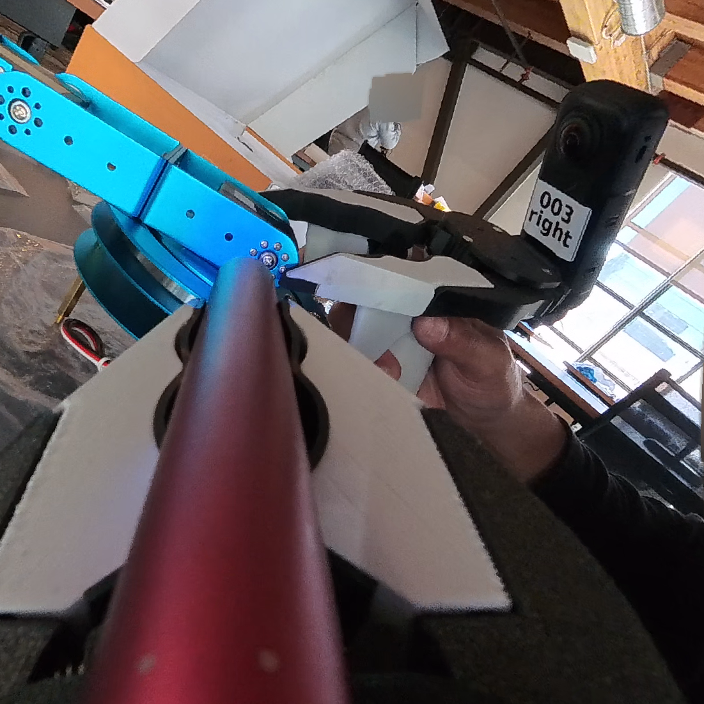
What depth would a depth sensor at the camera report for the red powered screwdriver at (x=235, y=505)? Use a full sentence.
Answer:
Looking through the camera, the red powered screwdriver at (x=235, y=505) is about 5.7 centimetres away.
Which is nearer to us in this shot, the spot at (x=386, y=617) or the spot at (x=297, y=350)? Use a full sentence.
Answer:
The spot at (x=386, y=617) and the spot at (x=297, y=350) differ in depth, and the closer of them is the spot at (x=386, y=617).
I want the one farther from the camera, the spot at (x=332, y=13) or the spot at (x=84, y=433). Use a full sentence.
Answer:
Of the pair the spot at (x=332, y=13) and the spot at (x=84, y=433), the one farther out is the spot at (x=332, y=13).
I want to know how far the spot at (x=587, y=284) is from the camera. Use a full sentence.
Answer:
Along the camera's viewing axis, the spot at (x=587, y=284) is 31.1 centimetres out.
